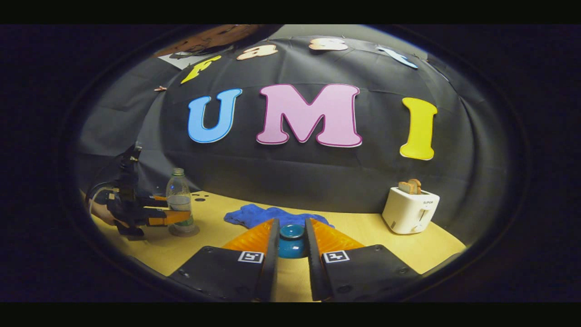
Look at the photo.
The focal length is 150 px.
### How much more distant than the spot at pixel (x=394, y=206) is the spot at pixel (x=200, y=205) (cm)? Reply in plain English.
By about 14.6 cm.

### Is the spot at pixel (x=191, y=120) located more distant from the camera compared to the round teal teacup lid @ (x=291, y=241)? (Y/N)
Y

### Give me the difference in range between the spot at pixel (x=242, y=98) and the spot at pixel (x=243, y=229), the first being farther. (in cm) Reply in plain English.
Just about 16.4 cm.

